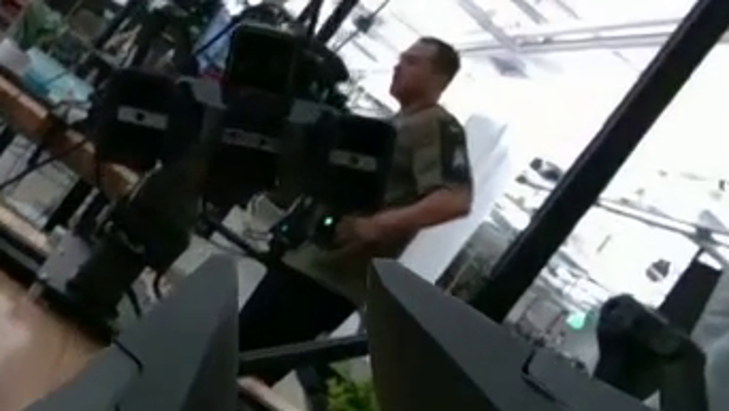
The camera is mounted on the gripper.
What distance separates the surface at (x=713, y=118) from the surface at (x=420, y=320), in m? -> 4.242
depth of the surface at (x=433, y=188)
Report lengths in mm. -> 2014
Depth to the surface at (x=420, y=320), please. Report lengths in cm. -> 8.5
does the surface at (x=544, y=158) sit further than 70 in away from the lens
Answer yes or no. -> yes
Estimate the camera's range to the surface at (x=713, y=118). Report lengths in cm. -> 390.3
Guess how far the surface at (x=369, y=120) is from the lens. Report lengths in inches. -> 18.6
